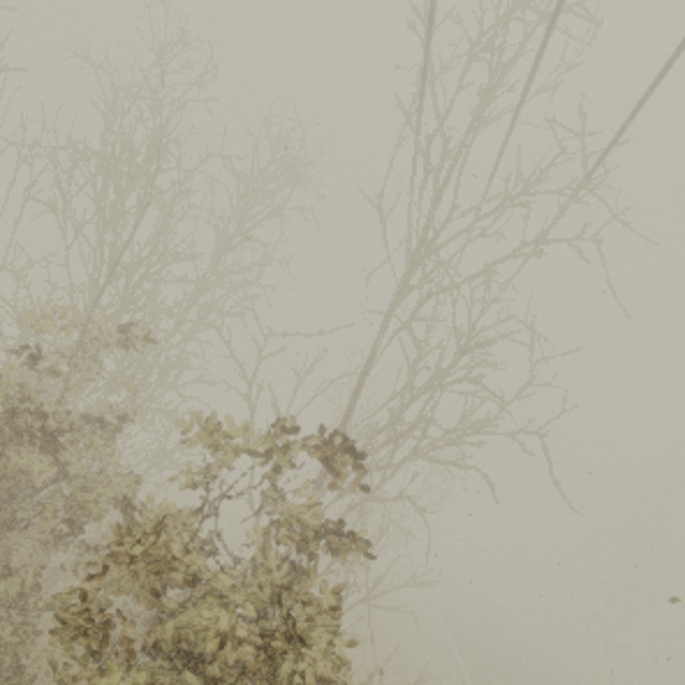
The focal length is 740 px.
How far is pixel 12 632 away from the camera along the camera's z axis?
813 centimetres

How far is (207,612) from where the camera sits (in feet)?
14.2

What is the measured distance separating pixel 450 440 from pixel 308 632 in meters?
6.35

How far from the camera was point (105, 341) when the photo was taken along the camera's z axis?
8.64 m

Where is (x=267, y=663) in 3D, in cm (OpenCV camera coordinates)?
(-54, 231, 503)

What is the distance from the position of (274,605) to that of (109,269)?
27.4ft

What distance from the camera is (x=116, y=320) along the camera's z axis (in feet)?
44.1

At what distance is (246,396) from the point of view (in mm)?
11612

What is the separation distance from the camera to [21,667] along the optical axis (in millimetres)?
9147

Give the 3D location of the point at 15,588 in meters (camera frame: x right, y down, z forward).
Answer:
(-3.85, 2.92, 8.21)

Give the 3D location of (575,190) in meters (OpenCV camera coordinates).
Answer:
(3.32, -2.09, 11.20)

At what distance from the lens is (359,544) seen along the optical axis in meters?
6.06
